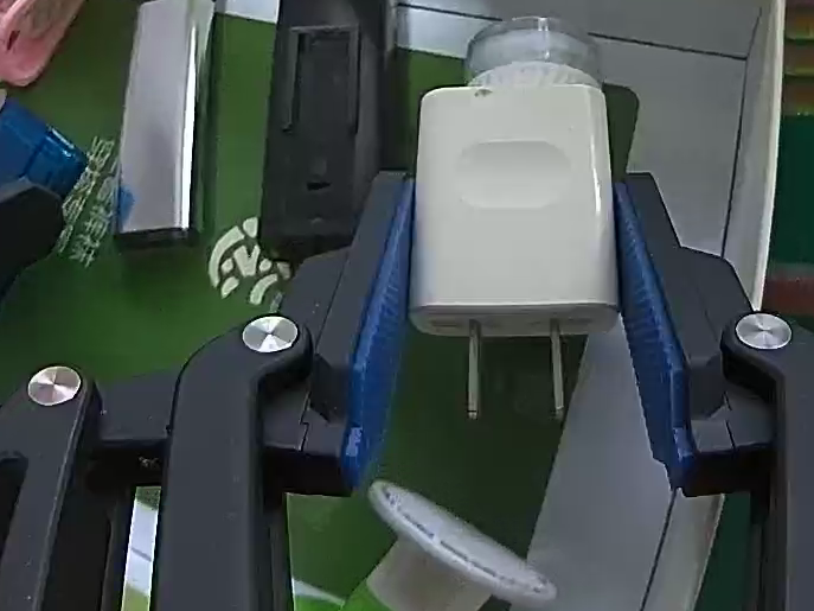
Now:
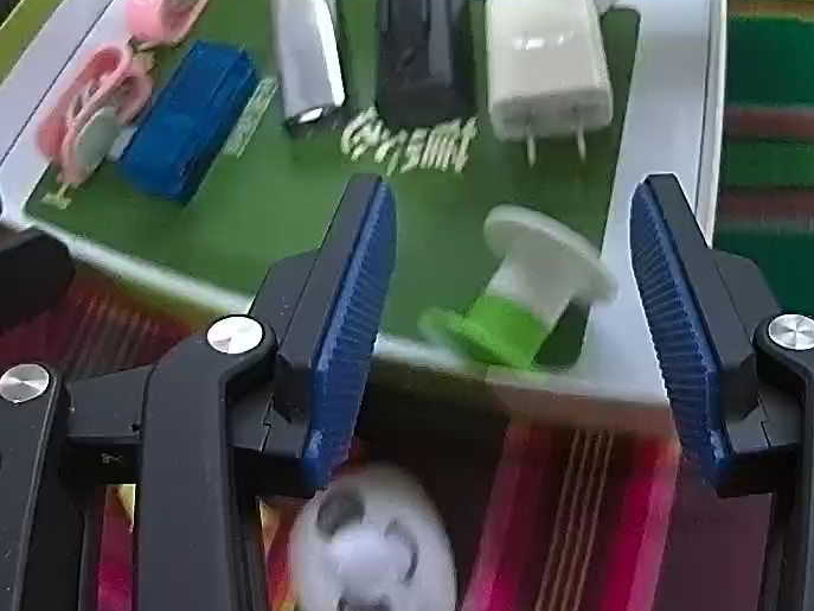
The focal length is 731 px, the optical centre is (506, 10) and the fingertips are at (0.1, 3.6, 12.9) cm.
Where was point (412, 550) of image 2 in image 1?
out of view
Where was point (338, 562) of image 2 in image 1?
out of view
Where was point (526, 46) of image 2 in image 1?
[484, 205]
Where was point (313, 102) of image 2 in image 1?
[152, 218]
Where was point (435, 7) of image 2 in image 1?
[364, 95]
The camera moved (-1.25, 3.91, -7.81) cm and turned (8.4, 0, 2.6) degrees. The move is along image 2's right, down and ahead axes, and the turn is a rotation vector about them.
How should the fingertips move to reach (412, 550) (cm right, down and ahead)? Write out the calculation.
Match in image 1: out of view, so can't triangulate
Estimated depth ≈ 11.1 cm
Right of the camera ≈ -1.8 cm
Down from the camera ≈ 10.3 cm
From the fingertips = (right, down, depth) - fingertips = (-1.8, 10.3, 11.1) - (0.1, 3.6, 12.9) = (-1.9, 6.7, -1.8) cm
Would closing now pinch that exact spot? no
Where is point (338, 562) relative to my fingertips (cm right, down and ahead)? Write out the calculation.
Match in image 1: out of view, so can't triangulate
Estimated depth ≈ 11.0 cm
Right of the camera ≈ -3.3 cm
Down from the camera ≈ 10.8 cm
From the fingertips = (right, down, depth) - fingertips = (-3.3, 10.8, 11.0) - (0.1, 3.6, 12.9) = (-3.4, 7.2, -1.9) cm
Would closing now pinch that exact spot? no
